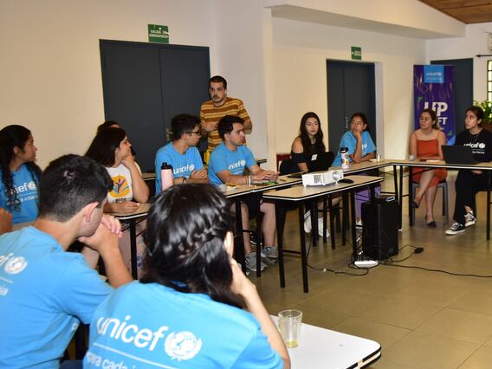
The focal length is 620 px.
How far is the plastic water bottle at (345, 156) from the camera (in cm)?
598.4
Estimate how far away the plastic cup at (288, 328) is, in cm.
198.1
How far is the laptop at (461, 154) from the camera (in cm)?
604.3
